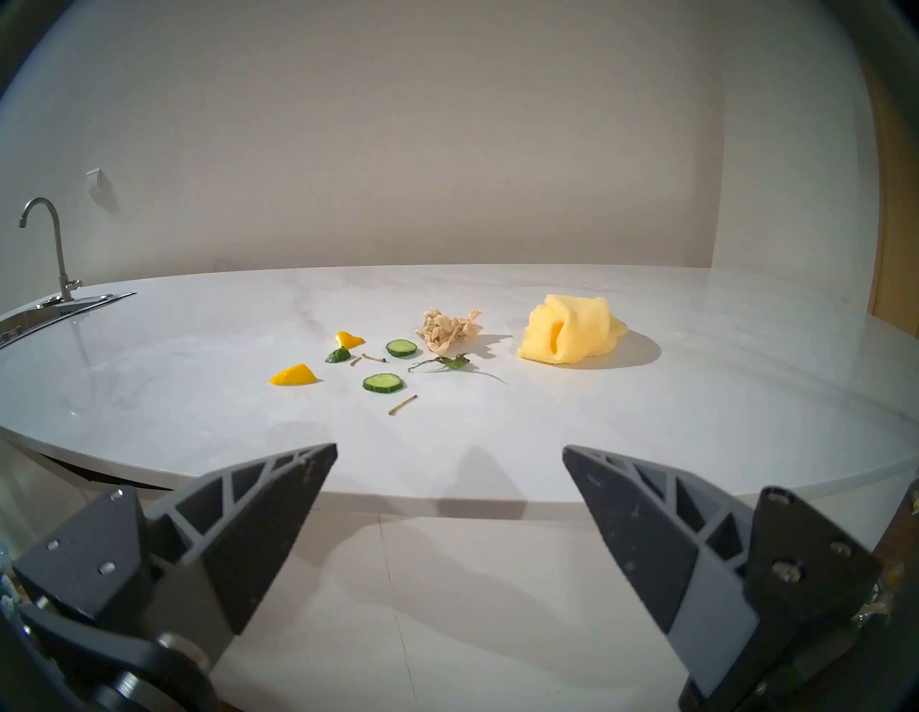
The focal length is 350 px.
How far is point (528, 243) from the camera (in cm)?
106.7
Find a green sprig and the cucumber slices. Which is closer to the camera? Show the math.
Green sprig: at (449, 362), depth ≈ 28.8 cm
Cucumber slices: at (382, 382), depth ≈ 25.1 cm
Depths: 25.1 < 28.8
Closer to the camera: cucumber slices
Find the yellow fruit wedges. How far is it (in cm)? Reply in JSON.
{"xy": [294, 374], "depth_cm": 26.2}
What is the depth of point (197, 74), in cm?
85.1
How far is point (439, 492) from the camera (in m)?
0.153
